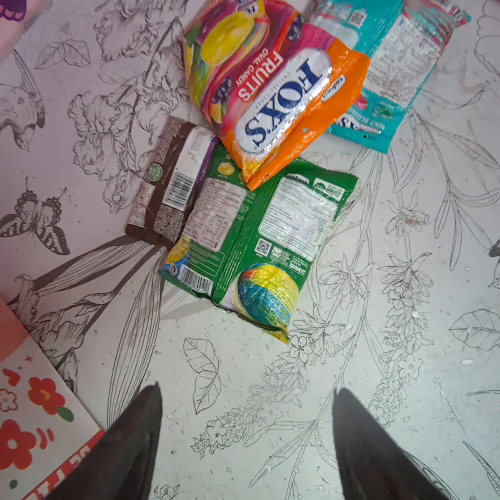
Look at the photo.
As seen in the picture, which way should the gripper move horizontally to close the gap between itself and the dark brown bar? Left
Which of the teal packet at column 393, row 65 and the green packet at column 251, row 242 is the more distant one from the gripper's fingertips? The teal packet
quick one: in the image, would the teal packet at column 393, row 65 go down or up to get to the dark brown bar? Down
